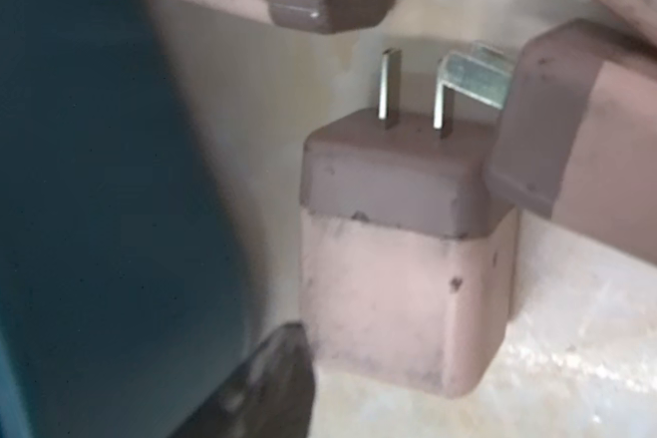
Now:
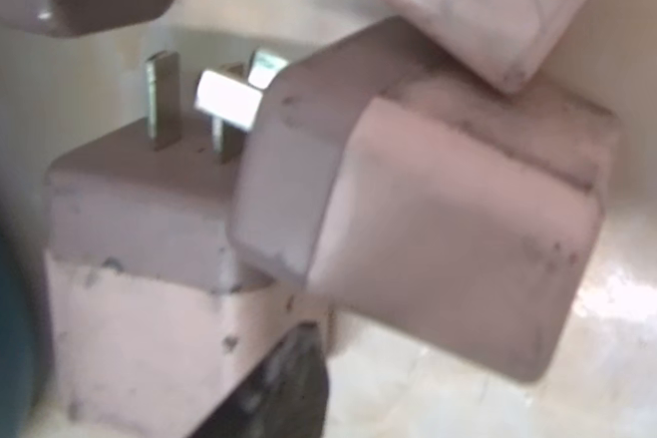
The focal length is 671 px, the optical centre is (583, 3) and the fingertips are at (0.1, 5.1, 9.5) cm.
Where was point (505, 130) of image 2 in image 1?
out of view
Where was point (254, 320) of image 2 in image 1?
[474, 265]
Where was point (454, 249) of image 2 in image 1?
out of view
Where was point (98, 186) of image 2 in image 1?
[349, 152]
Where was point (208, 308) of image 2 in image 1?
[438, 253]
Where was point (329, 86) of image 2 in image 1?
[569, 52]
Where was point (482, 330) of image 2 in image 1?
out of view
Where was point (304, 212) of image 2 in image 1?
[553, 148]
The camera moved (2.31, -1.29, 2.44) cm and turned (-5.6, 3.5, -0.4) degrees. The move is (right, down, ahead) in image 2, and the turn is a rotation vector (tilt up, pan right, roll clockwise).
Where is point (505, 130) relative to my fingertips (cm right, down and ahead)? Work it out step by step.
In image 1: out of view, so can't triangulate
Estimated depth ≈ 8.9 cm
Right of the camera = (x - centre x) * depth / focal length = (505 - 583) * 8.9 / 671 = -1.0 cm
Down from the camera = (y - centre y) * depth / focal length = (130 - 3) * 8.9 / 671 = 1.7 cm
Offset = (right, down, depth) - fingertips = (-1.0, 1.7, 8.9) - (0.1, 5.1, 9.5) = (-1.1, -3.4, -0.6) cm
Would closing now pinch that exact spot? no
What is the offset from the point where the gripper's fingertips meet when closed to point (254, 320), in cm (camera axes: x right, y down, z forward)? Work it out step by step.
In image 1: (474, 265)
Lens distortion: small
Corrected for the turn = (474, 265) rotated by (5.6, -3.5, 0.4) degrees = (434, 194)
Shift in x = 434 - 254 = 180 px
Pixels from centre = 434 - 583 = -149 px
Depth = (focal length * move right - pixels from centre * move ahead) / shift = (671 * 2.31 - (-149) * 2.44) / 180 = (1550.01 - (-363.56)) / 180 = 1913.57 / 180 = 10.6 cm
Right of the camera ≈ -5.2 cm
Down from the camera ≈ 4.7 cm
Offset = (right, down, depth) - fingertips = (-5.2, 4.7, 10.6) - (0.1, 5.1, 9.5) = (-5.3, -0.4, 1.1) cm
Would closing now pinch that exact spot? no
